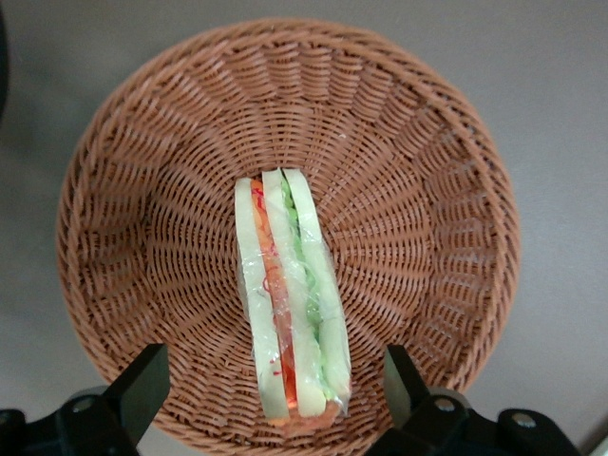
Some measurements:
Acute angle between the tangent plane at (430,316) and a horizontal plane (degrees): 61
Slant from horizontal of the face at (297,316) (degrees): 44
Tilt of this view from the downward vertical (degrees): 9
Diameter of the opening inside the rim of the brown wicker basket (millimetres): 268
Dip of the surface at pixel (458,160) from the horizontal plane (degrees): 64
